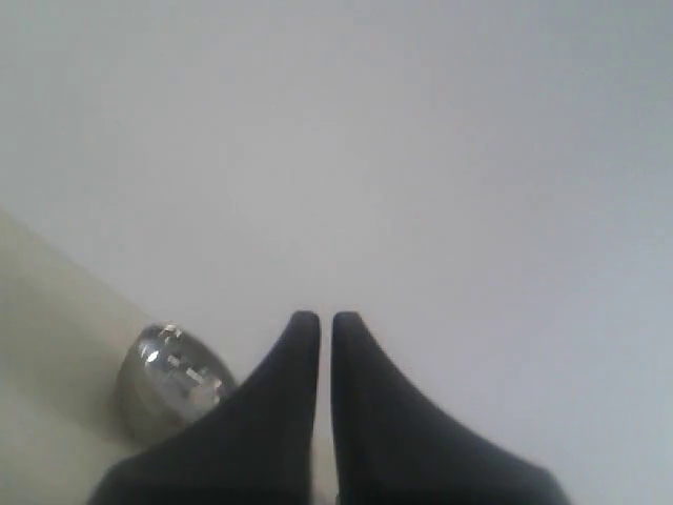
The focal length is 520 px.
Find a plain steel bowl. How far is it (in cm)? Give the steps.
Pixel: (171, 379)
Edge pixels: (121, 411), (206, 348)
Span in the image = √((206 − 121)² + (411 − 348)²) = 106 px
Real span ≈ 10.6 cm
Distance from the camera = focal length × real span ÷ span in the image = 520 × 10.6 ÷ 106 = 52.0 cm
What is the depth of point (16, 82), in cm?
55.8
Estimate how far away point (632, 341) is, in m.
0.763
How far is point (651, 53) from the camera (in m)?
0.625
